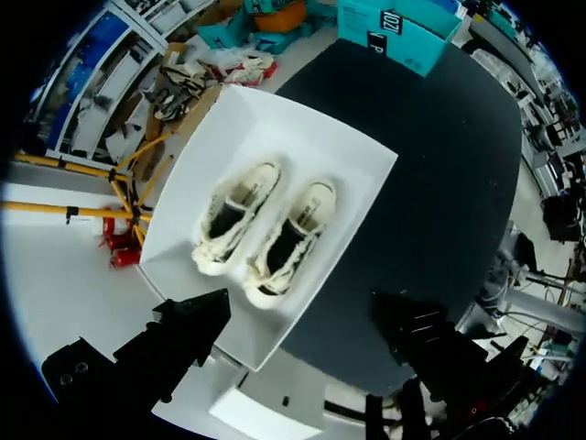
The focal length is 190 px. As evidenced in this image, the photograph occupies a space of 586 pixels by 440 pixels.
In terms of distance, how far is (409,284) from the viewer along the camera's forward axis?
33.2 cm

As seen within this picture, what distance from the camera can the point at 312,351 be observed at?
0.361 m

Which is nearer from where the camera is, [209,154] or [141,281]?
[209,154]

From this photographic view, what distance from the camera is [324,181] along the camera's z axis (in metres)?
0.326

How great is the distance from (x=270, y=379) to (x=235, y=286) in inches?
27.60

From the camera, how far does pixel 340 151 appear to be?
1.022 feet

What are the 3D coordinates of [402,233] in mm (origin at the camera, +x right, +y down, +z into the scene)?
(201, 15, 338)

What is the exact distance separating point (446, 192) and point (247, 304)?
0.491 meters

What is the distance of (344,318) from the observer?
13.87 inches

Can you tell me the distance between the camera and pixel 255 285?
308 millimetres

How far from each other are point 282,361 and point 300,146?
845 mm

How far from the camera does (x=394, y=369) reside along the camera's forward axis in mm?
328

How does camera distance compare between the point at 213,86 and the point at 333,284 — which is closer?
the point at 333,284

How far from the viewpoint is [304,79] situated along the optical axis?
0.378m

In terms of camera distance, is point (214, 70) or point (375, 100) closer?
point (375, 100)

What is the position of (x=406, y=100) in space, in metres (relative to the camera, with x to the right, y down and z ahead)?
(0.258, -0.298, 0.336)

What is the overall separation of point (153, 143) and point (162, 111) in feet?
1.051

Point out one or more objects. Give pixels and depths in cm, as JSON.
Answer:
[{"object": "white box", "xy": [347, 150], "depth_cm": 29.1}]
